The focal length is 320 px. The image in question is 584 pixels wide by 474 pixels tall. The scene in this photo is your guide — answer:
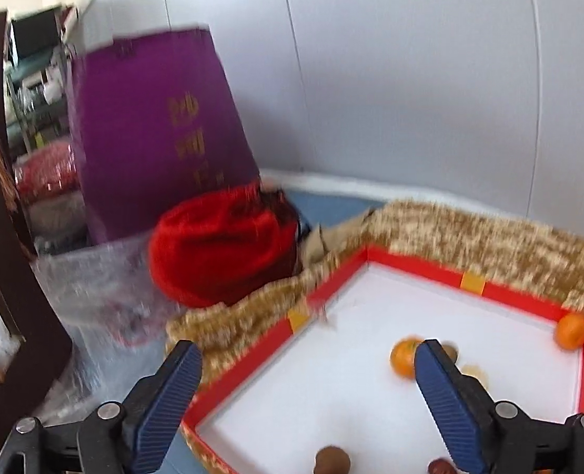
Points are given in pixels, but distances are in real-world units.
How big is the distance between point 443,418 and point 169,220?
1.102 feet

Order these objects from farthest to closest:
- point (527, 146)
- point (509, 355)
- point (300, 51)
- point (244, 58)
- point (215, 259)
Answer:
point (244, 58)
point (300, 51)
point (527, 146)
point (215, 259)
point (509, 355)

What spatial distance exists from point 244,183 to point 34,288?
34.5cm

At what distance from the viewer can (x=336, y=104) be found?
51.1 centimetres

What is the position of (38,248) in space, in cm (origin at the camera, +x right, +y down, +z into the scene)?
(-56.1, 1.6, 55.4)

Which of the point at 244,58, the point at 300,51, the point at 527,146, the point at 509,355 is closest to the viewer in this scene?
the point at 509,355

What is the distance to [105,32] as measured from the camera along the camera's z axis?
35.02 inches

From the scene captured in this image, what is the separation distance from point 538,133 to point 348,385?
15.27 inches

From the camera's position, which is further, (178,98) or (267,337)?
(178,98)

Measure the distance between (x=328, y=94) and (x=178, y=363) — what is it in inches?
20.29

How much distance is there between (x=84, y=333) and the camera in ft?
1.02

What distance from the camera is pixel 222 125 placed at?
43.9cm

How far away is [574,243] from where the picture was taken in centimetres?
30.8

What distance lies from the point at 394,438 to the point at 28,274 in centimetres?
36.4

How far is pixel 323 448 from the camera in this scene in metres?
0.17

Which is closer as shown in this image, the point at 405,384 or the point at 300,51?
the point at 405,384

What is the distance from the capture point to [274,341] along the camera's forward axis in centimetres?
25.9

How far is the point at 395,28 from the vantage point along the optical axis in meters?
0.38

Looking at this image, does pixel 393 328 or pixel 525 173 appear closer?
pixel 393 328

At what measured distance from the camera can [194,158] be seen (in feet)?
1.34

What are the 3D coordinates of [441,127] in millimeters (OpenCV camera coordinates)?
(213, -162, 415)

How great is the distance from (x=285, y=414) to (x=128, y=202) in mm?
328

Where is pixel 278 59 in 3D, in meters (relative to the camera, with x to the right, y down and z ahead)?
(-0.028, -0.328, 0.534)
